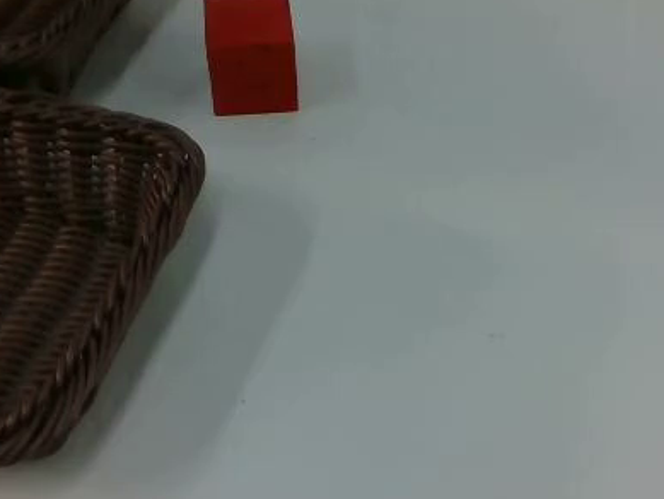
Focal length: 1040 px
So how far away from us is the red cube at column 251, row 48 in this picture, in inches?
around 23 inches

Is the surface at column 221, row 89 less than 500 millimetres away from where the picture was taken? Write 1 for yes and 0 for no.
0

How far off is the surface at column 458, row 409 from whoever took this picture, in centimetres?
around 46 centimetres

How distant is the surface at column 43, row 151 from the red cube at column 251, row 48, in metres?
around 0.13 metres

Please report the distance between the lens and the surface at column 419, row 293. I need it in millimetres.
around 509 millimetres

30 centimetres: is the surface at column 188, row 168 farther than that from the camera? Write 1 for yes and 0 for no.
1

